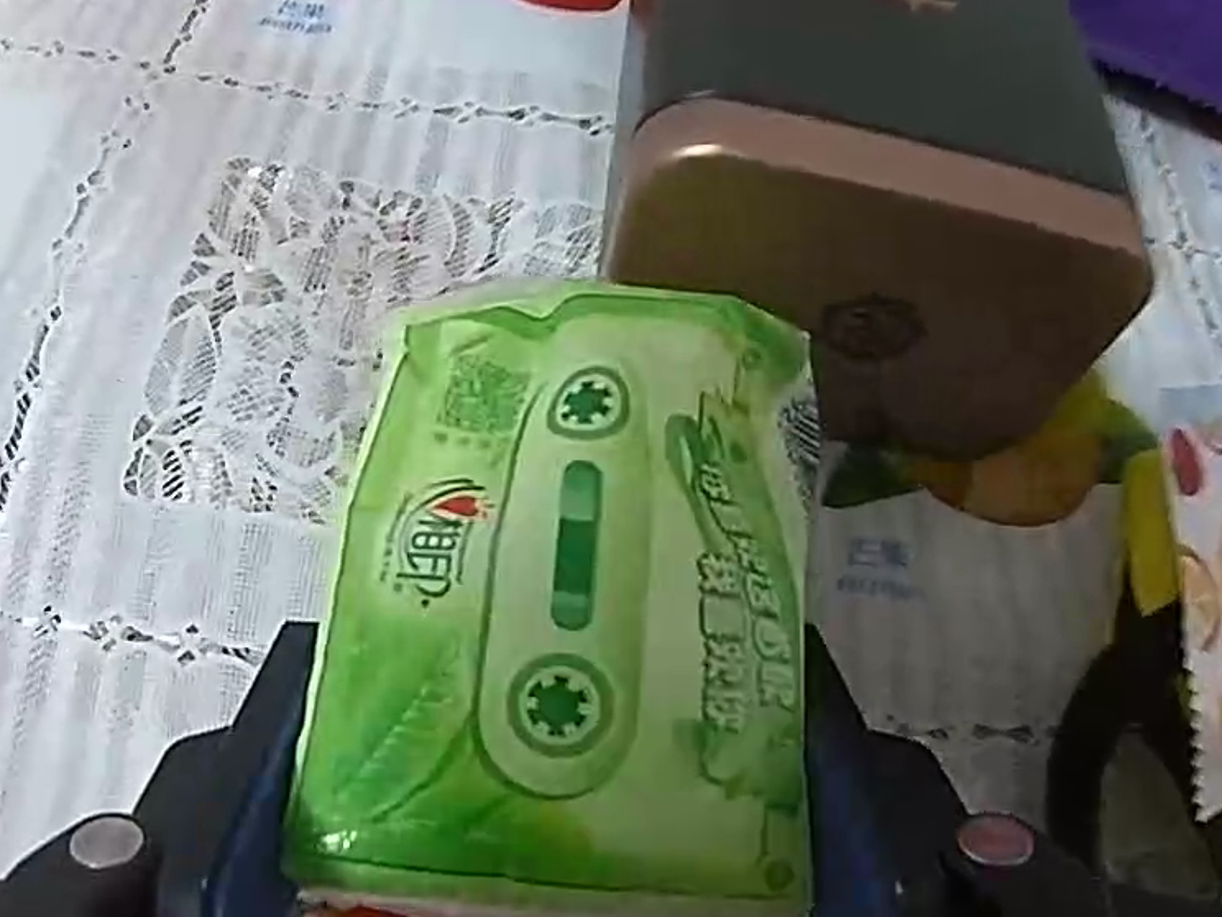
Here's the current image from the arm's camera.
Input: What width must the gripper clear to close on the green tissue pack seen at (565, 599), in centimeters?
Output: Measured across, the green tissue pack seen at (565, 599) comes to 5.0 centimeters.
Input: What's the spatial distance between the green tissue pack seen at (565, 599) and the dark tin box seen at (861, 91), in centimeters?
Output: A string stretched from the green tissue pack seen at (565, 599) to the dark tin box seen at (861, 91) would measure 8.1 centimeters.
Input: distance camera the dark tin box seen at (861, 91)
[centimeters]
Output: From the lens, the dark tin box seen at (861, 91) is about 13.1 centimeters away.
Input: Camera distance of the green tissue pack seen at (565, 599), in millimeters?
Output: From the lens, the green tissue pack seen at (565, 599) is about 100 millimeters away.
